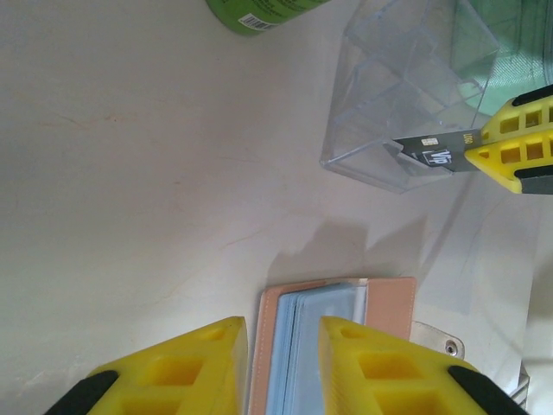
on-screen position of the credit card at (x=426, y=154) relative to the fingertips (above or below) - Above
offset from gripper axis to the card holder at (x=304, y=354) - Right 16 mm, down 109 mm
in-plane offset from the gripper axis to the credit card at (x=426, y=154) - Right 103 mm, up 2 mm
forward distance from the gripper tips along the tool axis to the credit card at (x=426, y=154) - 164 mm
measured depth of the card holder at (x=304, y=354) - 219 mm
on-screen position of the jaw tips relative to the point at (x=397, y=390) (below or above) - Above
